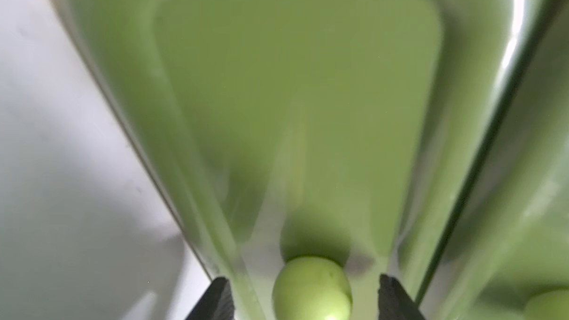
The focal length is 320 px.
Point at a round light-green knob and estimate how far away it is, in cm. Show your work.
Position in the image: (312, 289)
Endpoints: (272, 305), (351, 305)
Span in the image = 351 - 272 = 79 px
Physical span ≈ 2.3 cm
Depth = focal length · physical span / span in the image = 320 · 2.3 / 79 = 9.3 cm
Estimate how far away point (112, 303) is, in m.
0.068
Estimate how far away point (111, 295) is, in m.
0.068
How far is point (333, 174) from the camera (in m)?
0.076
